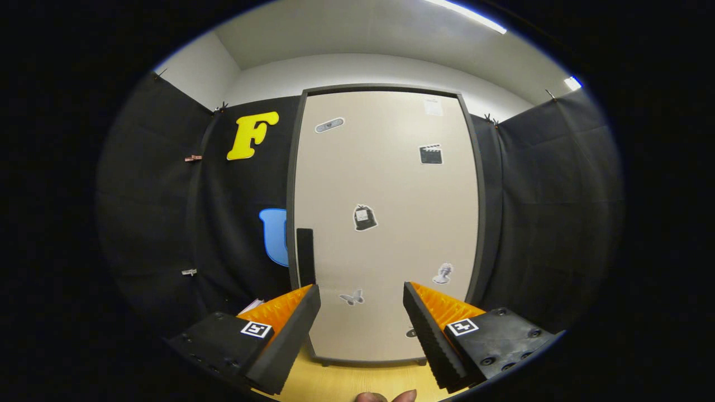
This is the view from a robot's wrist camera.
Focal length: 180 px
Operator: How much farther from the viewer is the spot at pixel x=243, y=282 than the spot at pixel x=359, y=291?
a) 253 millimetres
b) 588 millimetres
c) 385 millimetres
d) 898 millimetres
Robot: c
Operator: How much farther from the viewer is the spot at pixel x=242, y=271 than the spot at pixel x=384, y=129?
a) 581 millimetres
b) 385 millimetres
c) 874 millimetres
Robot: b
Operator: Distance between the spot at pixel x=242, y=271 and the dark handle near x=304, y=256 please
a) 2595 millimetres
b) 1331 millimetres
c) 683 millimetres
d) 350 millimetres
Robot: c
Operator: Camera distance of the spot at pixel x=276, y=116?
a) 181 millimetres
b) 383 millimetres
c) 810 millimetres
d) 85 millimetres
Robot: c
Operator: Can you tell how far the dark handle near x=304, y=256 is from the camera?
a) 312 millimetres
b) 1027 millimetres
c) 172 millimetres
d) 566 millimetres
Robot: a
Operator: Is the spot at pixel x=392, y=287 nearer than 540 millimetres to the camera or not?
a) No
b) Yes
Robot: b
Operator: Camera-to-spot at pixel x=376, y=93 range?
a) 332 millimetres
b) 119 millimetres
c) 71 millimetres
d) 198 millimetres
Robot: a
